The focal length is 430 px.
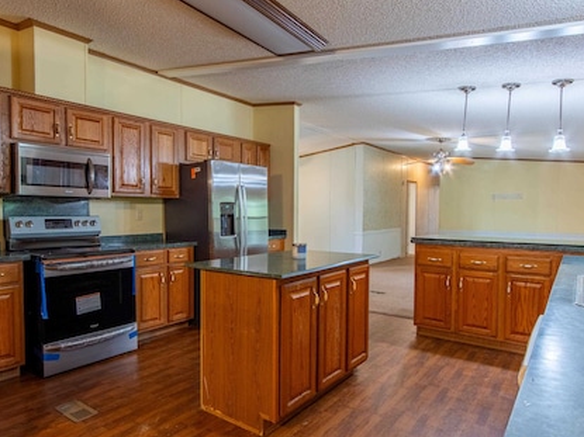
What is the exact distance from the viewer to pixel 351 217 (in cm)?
827

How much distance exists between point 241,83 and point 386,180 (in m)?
5.34

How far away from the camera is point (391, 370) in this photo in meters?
3.26

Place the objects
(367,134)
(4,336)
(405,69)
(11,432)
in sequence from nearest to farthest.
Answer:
1. (11,432)
2. (4,336)
3. (405,69)
4. (367,134)

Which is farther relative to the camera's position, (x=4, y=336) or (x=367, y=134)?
(x=367, y=134)

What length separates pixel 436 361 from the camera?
346cm

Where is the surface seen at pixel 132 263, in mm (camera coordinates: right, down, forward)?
(-1326, 375, 3535)

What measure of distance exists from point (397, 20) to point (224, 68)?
172 cm

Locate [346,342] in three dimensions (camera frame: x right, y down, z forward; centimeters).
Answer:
(37, 85, 293)

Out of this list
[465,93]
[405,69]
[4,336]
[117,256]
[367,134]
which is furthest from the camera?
[367,134]

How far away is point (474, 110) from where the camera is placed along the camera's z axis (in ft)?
18.5

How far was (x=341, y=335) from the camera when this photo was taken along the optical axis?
2.87 metres

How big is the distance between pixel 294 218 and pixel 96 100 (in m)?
2.68

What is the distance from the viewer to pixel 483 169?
10829 mm

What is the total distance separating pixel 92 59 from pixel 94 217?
140 cm

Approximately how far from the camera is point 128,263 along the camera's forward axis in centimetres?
350

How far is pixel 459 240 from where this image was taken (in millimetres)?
3898

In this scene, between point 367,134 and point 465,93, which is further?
point 367,134

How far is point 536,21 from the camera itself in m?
3.04

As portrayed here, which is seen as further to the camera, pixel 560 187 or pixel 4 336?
pixel 560 187

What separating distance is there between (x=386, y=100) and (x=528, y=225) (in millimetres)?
7226

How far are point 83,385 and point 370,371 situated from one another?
6.70 feet

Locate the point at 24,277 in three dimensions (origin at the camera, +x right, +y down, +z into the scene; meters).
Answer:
(-1.91, 0.42, 3.01)
